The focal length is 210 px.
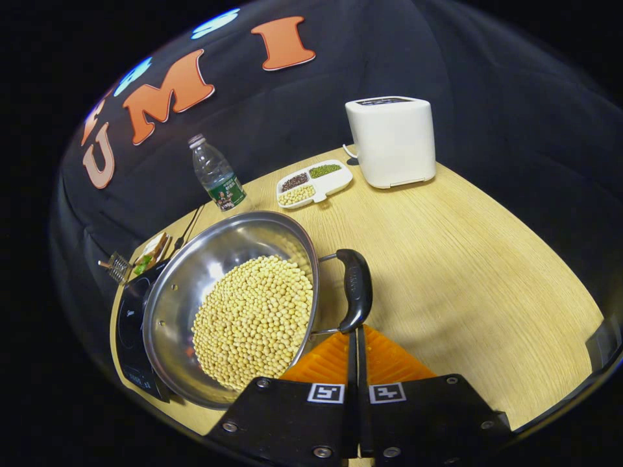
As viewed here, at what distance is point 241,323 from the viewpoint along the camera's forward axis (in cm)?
21.7

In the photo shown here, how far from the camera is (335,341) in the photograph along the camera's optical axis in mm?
114

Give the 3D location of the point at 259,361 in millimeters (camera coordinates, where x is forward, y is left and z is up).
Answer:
(170, 61, -146)

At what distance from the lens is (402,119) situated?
0.23m

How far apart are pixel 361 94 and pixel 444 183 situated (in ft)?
1.61

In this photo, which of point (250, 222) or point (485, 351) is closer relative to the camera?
point (485, 351)

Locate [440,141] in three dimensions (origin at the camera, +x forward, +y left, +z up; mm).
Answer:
(582, -448, 394)

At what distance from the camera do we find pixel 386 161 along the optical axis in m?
0.28

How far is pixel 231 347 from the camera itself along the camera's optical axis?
0.635 feet

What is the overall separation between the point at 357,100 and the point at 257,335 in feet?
1.58

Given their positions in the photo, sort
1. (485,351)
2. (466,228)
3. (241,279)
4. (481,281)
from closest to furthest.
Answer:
1. (485,351)
2. (481,281)
3. (466,228)
4. (241,279)

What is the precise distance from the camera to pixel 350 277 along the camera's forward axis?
138 mm

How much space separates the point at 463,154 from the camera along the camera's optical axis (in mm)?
569

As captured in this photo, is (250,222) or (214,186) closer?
(250,222)

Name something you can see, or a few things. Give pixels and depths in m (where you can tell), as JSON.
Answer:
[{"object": "induction cooktop", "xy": [129, 327]}, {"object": "tabletop", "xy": [476, 273], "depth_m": 0.161}]

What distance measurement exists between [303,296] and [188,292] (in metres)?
0.20

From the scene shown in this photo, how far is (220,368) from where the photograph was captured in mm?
174

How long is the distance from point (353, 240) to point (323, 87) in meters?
0.58
